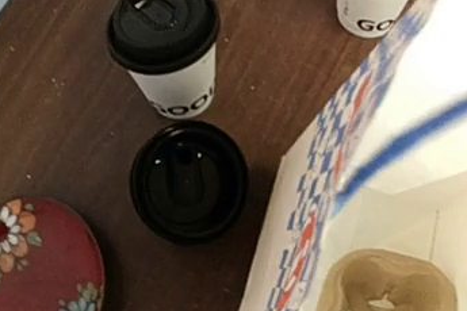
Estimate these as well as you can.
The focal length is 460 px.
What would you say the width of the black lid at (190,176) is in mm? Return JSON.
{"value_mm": 89}
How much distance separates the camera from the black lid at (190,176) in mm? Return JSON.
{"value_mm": 335}
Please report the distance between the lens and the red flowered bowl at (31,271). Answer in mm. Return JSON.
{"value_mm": 364}
